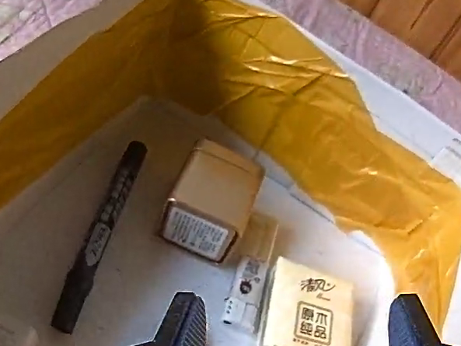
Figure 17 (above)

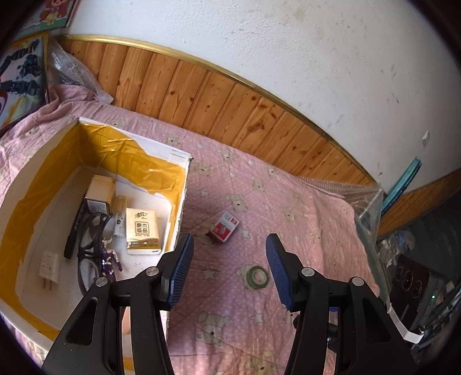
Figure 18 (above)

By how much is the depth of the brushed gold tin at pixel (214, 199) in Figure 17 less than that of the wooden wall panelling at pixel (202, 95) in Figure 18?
0.222 m
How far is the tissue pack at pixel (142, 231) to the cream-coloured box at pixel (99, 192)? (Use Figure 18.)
~0.093 m
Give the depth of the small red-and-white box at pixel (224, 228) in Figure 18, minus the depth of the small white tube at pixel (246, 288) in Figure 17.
0.070 m
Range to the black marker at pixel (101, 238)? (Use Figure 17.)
~0.256 m
